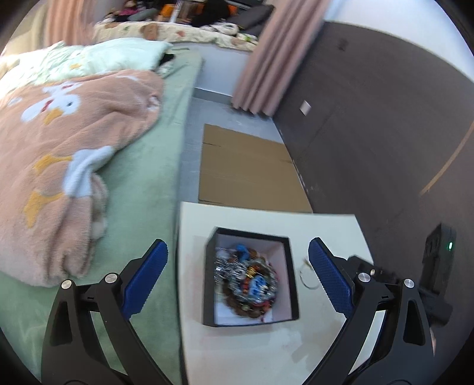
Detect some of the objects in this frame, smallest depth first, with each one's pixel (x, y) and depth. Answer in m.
black open box: [277, 249], 0.249 m
bed with green sheet: [141, 180], 0.286 m
thin ring bracelet: [307, 266], 0.290 m
brown cardboard sheet: [238, 169], 1.089 m
white wall switch: [305, 107], 1.257 m

